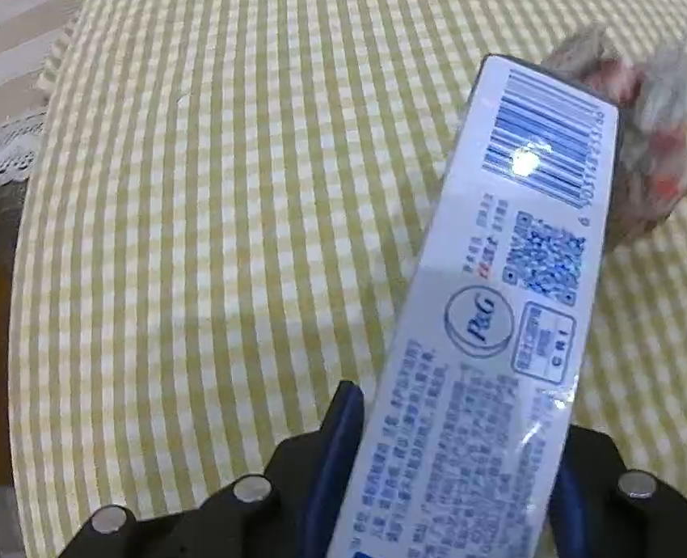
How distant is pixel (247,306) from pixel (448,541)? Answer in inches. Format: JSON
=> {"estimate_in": 4.4}
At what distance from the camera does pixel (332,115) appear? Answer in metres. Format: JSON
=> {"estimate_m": 0.197}
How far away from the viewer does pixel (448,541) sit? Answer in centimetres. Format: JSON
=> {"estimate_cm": 7.4}
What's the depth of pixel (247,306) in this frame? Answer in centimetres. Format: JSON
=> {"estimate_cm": 16.9}
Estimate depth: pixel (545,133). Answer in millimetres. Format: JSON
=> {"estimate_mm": 101}
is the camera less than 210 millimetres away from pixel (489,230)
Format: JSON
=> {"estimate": true}
